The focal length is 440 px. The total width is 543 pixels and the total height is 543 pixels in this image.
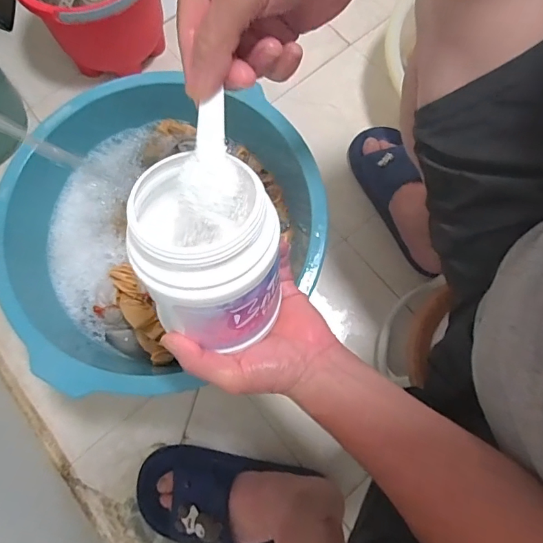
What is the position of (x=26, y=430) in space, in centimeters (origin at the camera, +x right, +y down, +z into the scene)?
(-36.6, 23.4, 66.6)

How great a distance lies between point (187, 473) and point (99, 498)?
6.30 inches

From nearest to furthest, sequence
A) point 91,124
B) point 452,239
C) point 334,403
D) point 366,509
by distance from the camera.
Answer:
point 334,403 → point 366,509 → point 452,239 → point 91,124

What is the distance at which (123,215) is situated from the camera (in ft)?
1.988

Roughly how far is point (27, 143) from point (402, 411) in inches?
19.61

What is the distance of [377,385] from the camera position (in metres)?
0.381

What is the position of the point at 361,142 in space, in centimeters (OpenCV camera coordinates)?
(16.3, -23.6, 79.5)

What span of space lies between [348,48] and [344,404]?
2.505ft

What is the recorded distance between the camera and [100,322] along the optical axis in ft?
1.889

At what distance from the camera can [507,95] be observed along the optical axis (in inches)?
14.64

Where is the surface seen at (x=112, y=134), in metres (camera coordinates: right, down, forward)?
(-0.228, -0.195, 0.603)

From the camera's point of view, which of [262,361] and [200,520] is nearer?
[262,361]

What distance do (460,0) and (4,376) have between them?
2.574 ft

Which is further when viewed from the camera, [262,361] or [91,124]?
[91,124]

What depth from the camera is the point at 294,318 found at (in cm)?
40.6

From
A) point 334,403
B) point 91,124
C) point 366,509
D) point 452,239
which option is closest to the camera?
point 334,403

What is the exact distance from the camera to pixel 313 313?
0.416m

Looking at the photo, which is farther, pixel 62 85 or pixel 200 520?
pixel 62 85

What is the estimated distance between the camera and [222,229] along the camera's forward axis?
28.4 centimetres

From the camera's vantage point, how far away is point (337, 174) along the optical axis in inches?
31.84

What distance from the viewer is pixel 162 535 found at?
2.243 feet

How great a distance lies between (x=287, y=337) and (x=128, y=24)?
718mm

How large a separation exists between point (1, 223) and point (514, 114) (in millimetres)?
537
